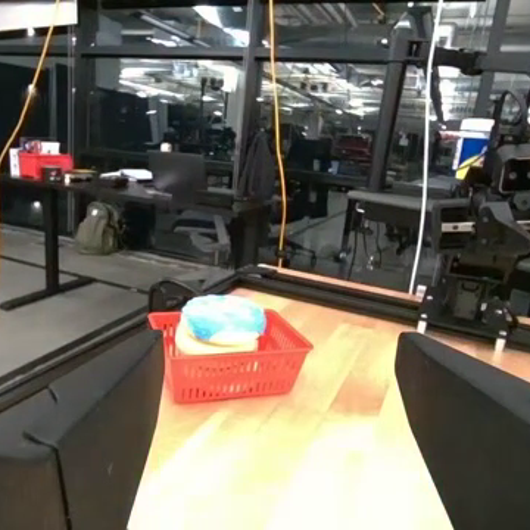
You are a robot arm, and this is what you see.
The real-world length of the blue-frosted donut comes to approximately 8.1 cm.
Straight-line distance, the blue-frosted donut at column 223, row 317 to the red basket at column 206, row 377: 6.0 cm.
